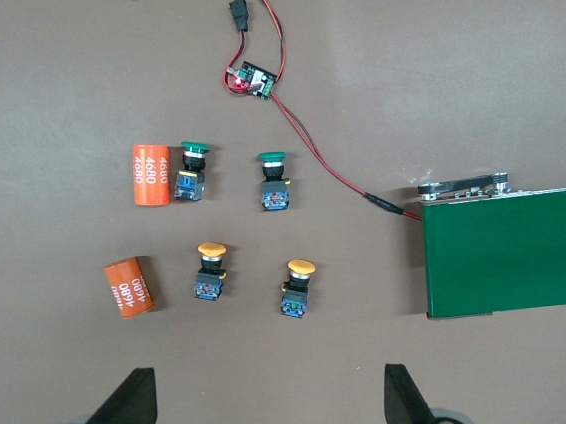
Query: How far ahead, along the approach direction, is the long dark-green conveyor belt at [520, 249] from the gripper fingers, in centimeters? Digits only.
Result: 32.3
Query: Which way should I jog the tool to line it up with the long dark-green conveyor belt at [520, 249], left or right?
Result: right
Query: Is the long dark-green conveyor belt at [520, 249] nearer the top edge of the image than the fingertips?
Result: yes
